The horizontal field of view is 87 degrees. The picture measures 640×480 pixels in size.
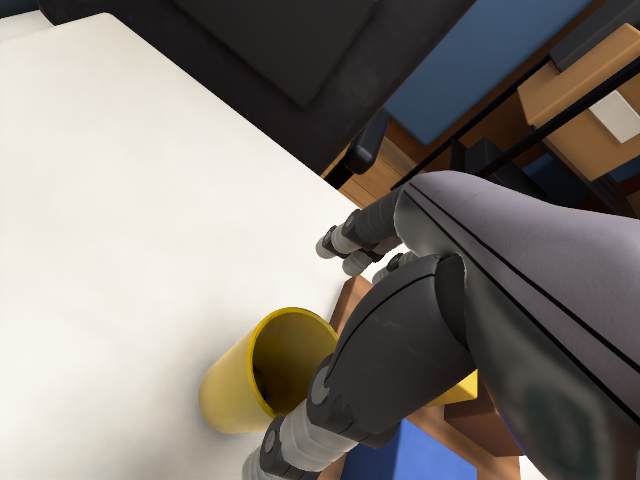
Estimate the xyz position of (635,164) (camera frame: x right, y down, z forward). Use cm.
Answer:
(156.6, -37.5, 168.6)

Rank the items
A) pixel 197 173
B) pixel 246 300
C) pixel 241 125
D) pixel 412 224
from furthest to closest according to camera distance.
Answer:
pixel 241 125 → pixel 197 173 → pixel 246 300 → pixel 412 224

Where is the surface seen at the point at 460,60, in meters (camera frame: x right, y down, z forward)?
(0.669, -0.854, 1.616)

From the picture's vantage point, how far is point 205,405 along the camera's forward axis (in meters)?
0.20

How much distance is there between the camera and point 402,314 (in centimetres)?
7.6

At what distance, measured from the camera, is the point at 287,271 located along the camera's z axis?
0.981 ft

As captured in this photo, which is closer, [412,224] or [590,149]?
[412,224]

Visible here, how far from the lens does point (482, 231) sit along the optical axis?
7.2cm

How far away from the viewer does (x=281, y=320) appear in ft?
0.59

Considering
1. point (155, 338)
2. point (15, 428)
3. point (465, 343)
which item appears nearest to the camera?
point (465, 343)

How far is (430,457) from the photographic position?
0.653 feet

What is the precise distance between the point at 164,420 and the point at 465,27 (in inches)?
73.02

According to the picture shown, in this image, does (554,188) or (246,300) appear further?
(554,188)

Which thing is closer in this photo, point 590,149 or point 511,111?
point 590,149

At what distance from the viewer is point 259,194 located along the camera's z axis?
0.33 meters

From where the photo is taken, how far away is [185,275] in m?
0.25

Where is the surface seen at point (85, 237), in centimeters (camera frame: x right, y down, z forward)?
(-15.3, -0.2, 22.2)

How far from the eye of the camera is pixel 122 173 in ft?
0.85

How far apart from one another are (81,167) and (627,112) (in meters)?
1.46

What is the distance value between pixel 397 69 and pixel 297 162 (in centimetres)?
16.1

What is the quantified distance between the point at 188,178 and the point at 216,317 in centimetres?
12.3

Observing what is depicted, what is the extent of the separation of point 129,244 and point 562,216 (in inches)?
9.72

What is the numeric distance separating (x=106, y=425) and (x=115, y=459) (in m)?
0.02
